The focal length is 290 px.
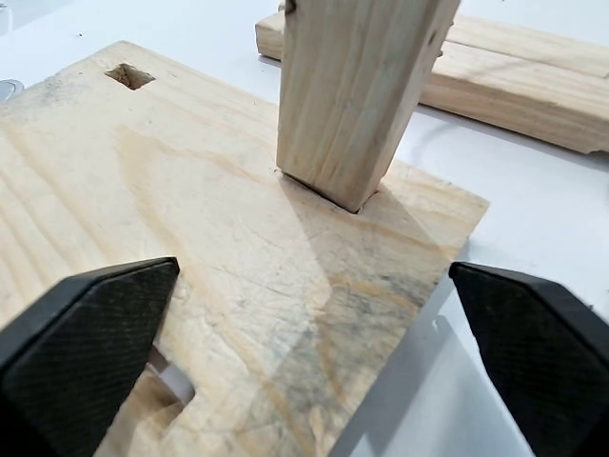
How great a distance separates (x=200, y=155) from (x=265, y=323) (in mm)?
81

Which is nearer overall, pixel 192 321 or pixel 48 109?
pixel 192 321

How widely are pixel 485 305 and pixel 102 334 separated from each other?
94mm

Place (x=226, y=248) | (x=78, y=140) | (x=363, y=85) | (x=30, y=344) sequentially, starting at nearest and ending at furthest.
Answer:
(x=30, y=344) < (x=363, y=85) < (x=226, y=248) < (x=78, y=140)

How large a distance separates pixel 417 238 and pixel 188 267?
0.250 ft

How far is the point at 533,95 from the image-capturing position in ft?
0.513

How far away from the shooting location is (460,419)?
9.5cm

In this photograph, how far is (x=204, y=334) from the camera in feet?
0.268

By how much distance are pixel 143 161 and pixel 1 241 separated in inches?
2.21

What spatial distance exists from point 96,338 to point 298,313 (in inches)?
1.88

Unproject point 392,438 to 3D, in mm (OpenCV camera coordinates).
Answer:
(27, 61, 94)

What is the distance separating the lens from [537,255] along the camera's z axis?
12.8 centimetres

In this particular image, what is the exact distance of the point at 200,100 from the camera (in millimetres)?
146

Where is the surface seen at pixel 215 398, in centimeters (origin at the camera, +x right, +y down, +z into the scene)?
(-2.4, 3.8, 7.3)

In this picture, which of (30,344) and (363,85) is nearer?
(30,344)

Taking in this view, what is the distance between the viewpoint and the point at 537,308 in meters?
0.062

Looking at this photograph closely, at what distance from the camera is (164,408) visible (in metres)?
0.076

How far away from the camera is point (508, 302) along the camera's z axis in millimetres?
71

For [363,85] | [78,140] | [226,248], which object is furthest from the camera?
[78,140]

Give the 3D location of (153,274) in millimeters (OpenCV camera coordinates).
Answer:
(-44, 7, 82)

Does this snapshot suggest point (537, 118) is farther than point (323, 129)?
Yes

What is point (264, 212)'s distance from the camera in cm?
10.6

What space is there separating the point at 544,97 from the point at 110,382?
0.224 metres
